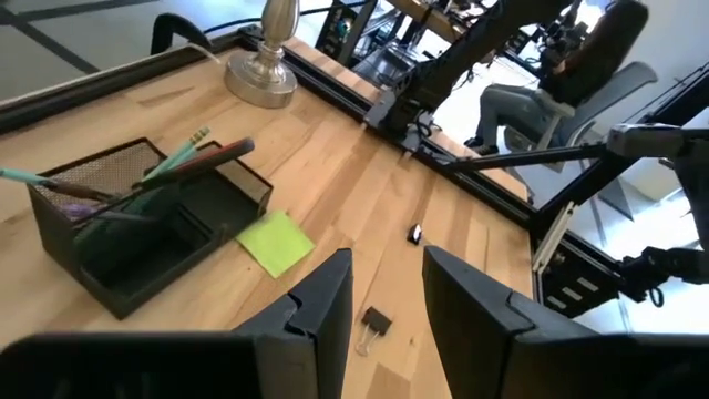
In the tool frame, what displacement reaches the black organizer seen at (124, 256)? 24.4 centimetres left; 11.7 centimetres down; 21.9 centimetres forward
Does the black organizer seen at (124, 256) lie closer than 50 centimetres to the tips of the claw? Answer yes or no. yes
